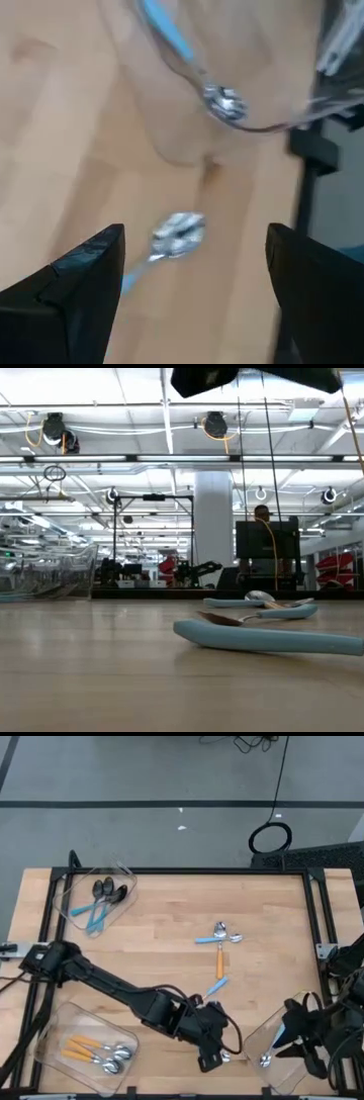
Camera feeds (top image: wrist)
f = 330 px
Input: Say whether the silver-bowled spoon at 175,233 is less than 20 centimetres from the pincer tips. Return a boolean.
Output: True
